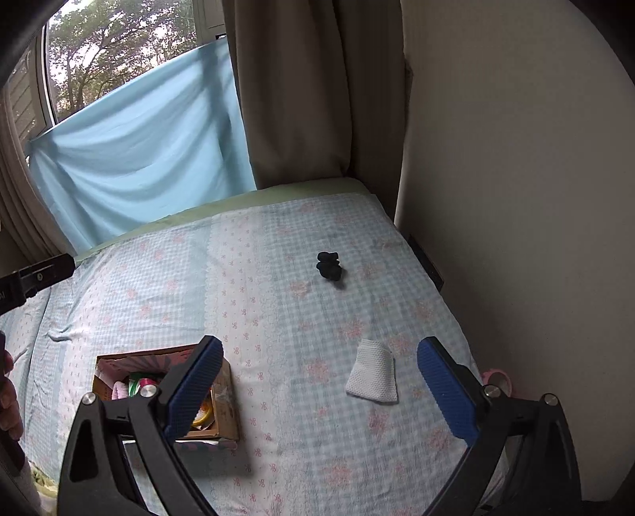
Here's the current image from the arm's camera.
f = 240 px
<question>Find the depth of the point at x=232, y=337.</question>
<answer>about 488 mm</answer>
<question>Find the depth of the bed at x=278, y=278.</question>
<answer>about 582 mm</answer>
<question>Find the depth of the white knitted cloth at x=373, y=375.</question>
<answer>about 392 mm</answer>
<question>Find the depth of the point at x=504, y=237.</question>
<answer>about 440 mm</answer>
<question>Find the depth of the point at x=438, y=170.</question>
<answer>about 625 mm</answer>
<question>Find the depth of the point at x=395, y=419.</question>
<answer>about 352 mm</answer>
